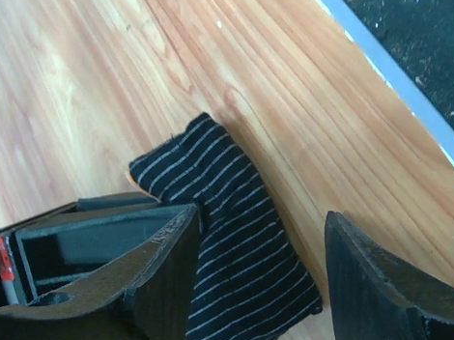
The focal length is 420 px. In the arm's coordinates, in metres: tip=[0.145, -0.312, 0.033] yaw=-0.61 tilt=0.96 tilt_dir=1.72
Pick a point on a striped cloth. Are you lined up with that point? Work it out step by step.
Striped cloth: at (257, 296)
Spot straight below the gripper: (301, 203)
Gap right in the image ≈ -0.007 m
Gap up in the image ≈ -0.037 m
Image right, in the arm's axes = (cos(yaw), sin(yaw)) = (cos(-0.61), sin(-0.61)) = (0.820, -0.573)
Image up, in the arm's axes = (-sin(yaw), cos(yaw)) = (0.573, 0.820)
Move = gap right × image right + gap up × image up = -0.007 × (0.820, -0.573) + (-0.037) × (0.573, 0.820) = (-0.027, -0.026) m
Goal = tip + move = (0.145, -0.312) + (-0.027, -0.026) = (0.118, -0.338) m
Distance to move = √((-0.027)² + (-0.026)²) = 0.037 m
Lined up (within 0.02 m)? 0.037 ≥ 0.02, so no
